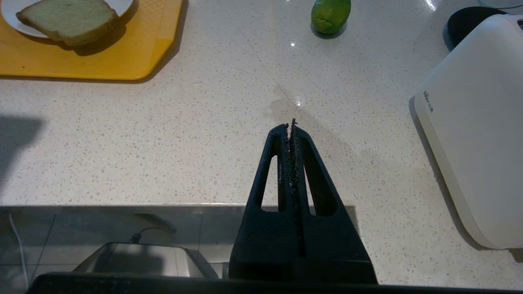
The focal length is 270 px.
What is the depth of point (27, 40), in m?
0.42
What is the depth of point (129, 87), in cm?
38.8
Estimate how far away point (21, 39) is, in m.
0.42
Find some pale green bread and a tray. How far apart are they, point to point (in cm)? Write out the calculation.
Pale green bread: at (75, 21), depth: about 39.2 cm
Tray: at (120, 57), depth: about 41.4 cm
Gap across the image: about 7.2 cm
Depth gap = 41.4 - 39.2 = 2.2 cm
Straight-line distance = sqrt(gap across the image^2 + depth gap^2) = sqrt(7.2^2 + 2.2^2) = 7.5 cm
